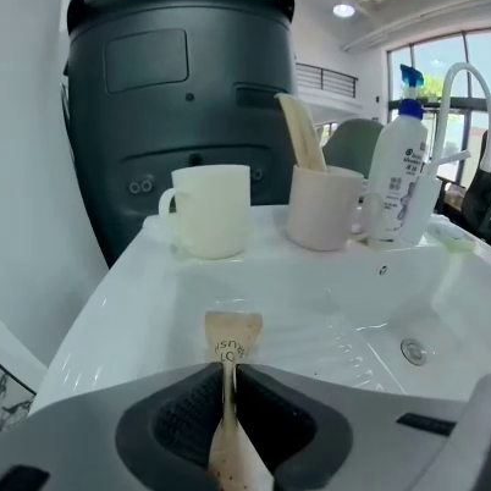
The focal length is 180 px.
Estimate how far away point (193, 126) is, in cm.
28.9
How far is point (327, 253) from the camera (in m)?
0.216
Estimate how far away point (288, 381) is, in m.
0.078
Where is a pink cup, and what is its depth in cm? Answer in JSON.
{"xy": [325, 209], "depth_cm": 18.4}
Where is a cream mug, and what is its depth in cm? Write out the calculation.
Position in the image: (214, 211)
Edge pixels: (204, 166), (204, 259)
Size in pixels = 259 − 166 = 93 px
Physical size ≈ 9.6 cm
Distance = focal length × physical size / size in pixels = 180 × 9.6 / 93 = 18.6 cm
